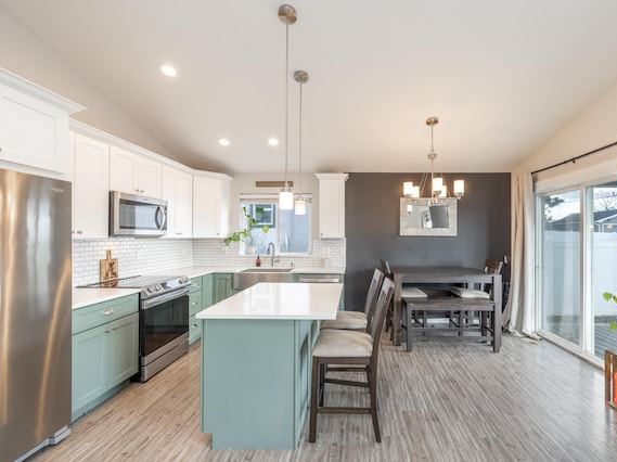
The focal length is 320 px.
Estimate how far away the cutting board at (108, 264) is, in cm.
346.1
